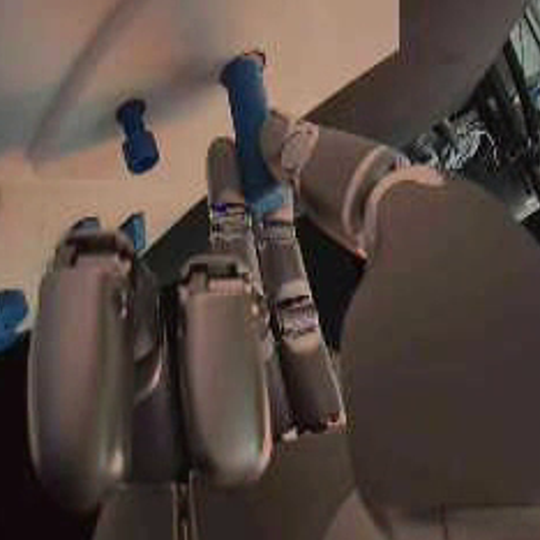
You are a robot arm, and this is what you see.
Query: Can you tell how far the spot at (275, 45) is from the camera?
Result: around 129 mm
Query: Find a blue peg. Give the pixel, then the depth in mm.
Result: (248, 121), 119 mm
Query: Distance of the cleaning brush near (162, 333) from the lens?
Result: No cleaning brush in view, so I can't say.
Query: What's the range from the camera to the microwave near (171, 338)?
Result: I don't see any microwave in this image.
